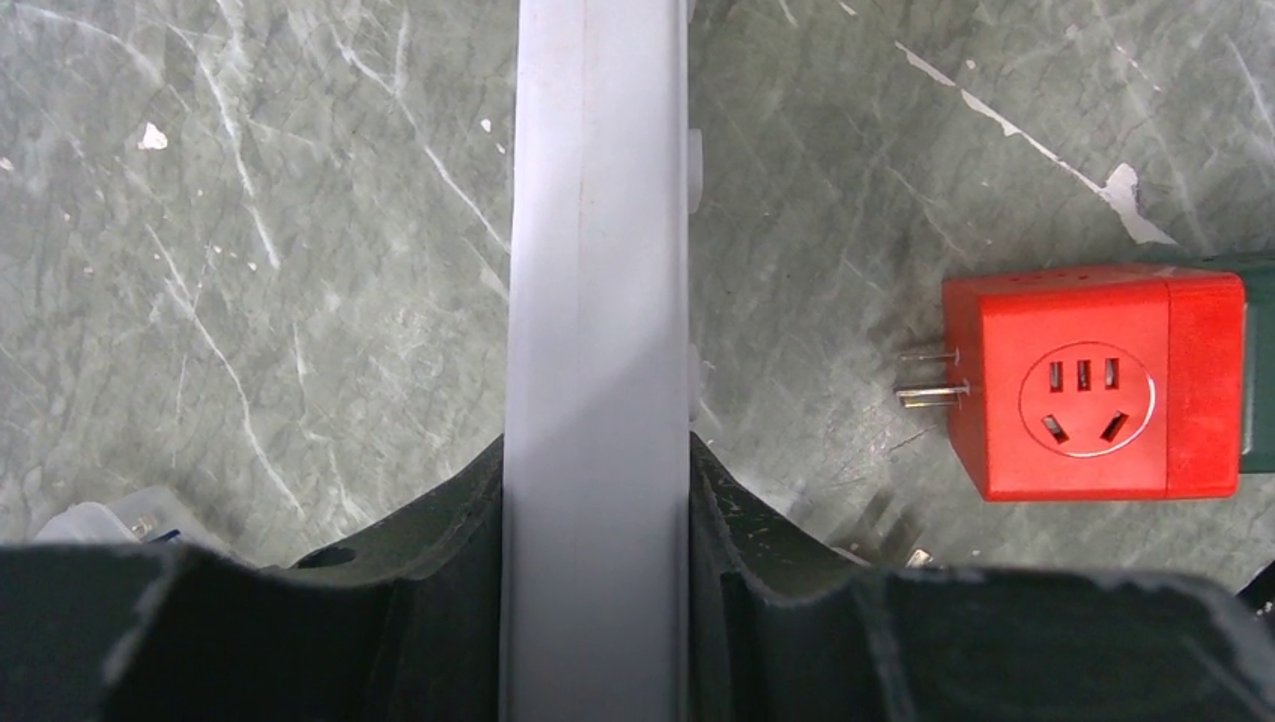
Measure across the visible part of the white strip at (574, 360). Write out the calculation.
Physical size: about 2.9 cm
Endpoints: (508, 360), (686, 360)
Apparent size = 686 - 508 = 178 px
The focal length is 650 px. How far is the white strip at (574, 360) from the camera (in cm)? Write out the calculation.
Distance = focal length * physical size / apparent size = 650 * 2.9 / 178 = 10.6 cm
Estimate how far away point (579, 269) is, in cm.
10.7
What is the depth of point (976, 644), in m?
0.032
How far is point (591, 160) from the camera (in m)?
0.110
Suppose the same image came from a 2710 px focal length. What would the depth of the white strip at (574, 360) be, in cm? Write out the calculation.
Distance = focal length * physical size / apparent size = 2710 * 2.9 / 178 = 44.2 cm
